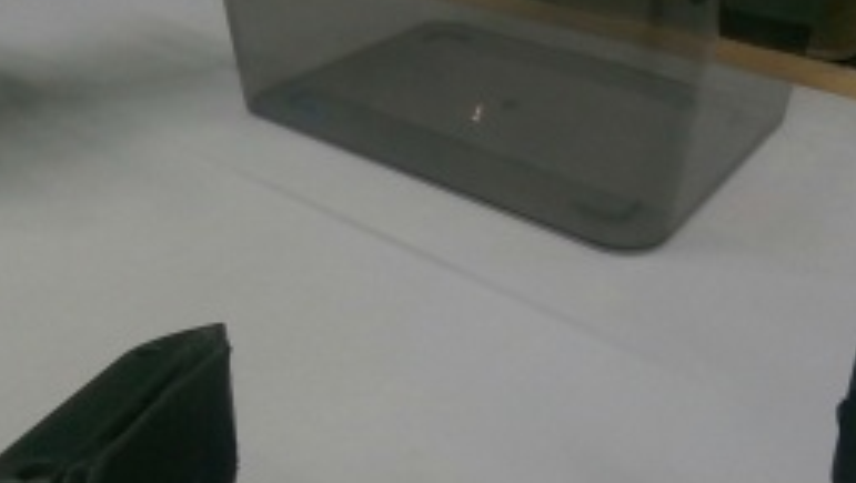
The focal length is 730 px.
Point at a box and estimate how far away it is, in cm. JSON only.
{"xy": [491, 58], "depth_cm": 25.0}
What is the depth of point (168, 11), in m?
0.478
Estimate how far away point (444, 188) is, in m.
0.298
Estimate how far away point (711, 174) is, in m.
0.279
